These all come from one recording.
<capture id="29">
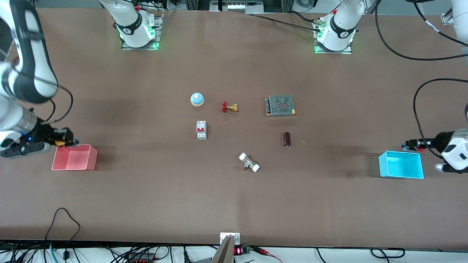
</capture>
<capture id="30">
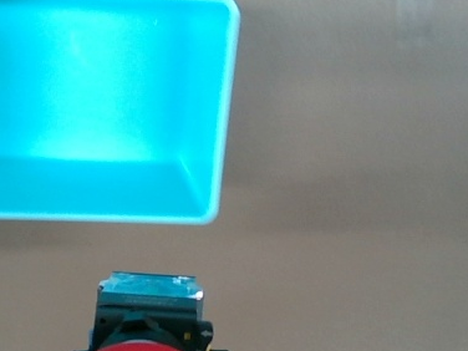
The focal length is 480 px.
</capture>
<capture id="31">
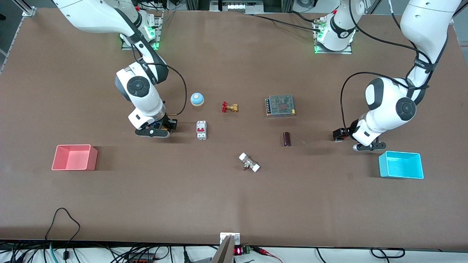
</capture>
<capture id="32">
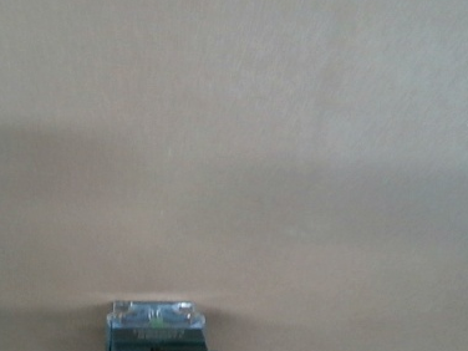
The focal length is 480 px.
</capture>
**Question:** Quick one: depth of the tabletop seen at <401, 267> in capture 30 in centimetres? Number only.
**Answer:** 36.9

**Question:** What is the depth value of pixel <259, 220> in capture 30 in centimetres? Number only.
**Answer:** 33.0

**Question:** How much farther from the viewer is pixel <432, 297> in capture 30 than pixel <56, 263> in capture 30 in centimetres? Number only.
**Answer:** 7.8

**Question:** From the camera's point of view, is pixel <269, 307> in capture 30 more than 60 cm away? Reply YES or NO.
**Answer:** NO

